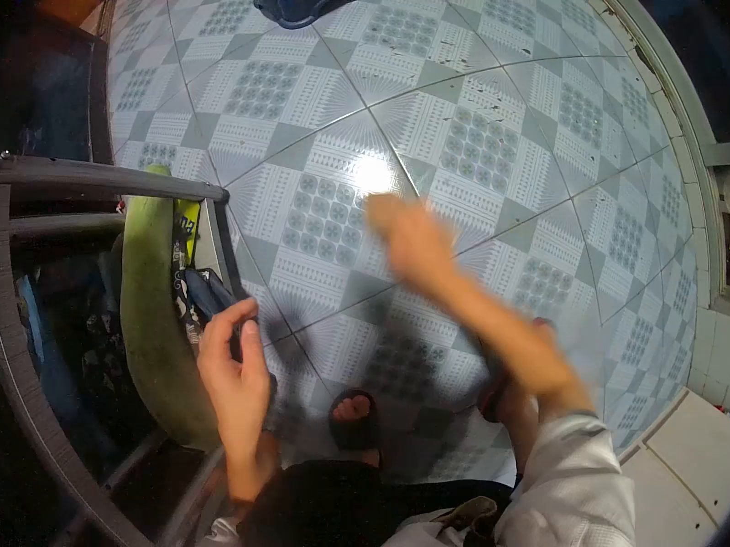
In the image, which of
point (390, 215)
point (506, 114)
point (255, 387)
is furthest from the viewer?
point (506, 114)

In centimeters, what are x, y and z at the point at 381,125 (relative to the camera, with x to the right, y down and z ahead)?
(2.8, -26.0, 44.5)

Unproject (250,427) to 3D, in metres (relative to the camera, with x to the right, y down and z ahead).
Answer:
(-0.108, 0.144, 0.218)

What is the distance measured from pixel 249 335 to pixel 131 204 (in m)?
0.295

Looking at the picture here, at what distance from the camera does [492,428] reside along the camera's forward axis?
1.708 ft

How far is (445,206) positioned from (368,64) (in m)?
0.316

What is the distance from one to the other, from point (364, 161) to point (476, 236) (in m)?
0.233

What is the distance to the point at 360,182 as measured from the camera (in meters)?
0.462

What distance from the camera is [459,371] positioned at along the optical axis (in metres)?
0.503

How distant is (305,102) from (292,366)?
0.508 meters

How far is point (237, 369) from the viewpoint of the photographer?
0.735 ft

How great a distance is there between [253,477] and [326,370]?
28.1 centimetres

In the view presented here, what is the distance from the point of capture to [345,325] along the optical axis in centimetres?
50.0

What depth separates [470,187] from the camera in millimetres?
453

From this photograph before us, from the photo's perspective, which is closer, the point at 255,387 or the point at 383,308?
the point at 255,387

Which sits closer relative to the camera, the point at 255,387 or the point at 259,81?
the point at 255,387

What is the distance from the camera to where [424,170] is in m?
0.454

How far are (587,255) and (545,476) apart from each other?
49.4 cm

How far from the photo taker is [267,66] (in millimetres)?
432

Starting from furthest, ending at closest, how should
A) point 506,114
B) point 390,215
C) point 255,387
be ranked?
point 506,114
point 390,215
point 255,387

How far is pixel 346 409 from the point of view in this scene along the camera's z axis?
19.60 inches

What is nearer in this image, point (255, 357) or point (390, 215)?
point (255, 357)

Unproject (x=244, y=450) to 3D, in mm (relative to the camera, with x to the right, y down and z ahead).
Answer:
(-122, 177, 223)
